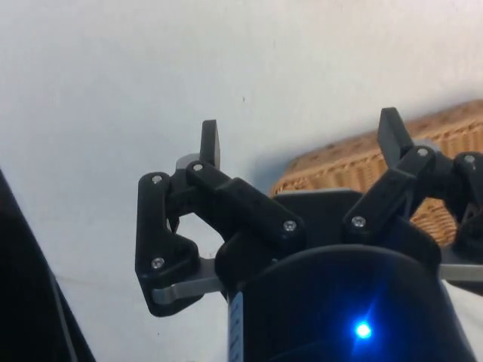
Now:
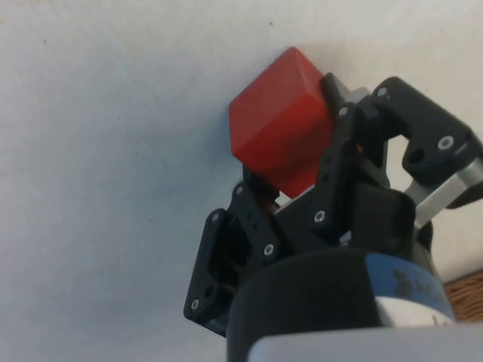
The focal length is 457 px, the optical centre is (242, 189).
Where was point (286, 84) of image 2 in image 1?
out of view
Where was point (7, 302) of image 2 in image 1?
[101, 66]
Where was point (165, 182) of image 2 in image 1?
out of view
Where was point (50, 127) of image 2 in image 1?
out of view
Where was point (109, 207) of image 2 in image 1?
out of view
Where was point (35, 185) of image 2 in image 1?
out of view
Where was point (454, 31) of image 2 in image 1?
out of view
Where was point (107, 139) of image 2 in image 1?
out of view
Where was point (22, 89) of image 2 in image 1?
out of view
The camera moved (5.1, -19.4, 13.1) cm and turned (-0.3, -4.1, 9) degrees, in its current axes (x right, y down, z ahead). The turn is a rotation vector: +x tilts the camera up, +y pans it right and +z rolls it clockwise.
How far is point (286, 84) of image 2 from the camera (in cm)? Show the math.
Match in image 1: out of view, so can't triangulate
Depth by eye ≈ 23.0 cm
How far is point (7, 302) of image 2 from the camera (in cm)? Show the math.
Match in image 1: (101, 66)
Lens distortion: small
With the camera's turn undone = (101, 66) rotated by (0.3, 4.1, -9) degrees = (119, 87)
Shift in y = 87 - 302 = -215 px
Pixels from centre = 87 - 189 = -102 px
Depth = (focal length · move down - pixels from centre · move ahead) / shift = (457 · (-19.4) - (-102) · 13.1) / (-215) = (-8865.8 - (-1336.2)) / (-215) = -7529.6 / (-215) = 35.0 cm
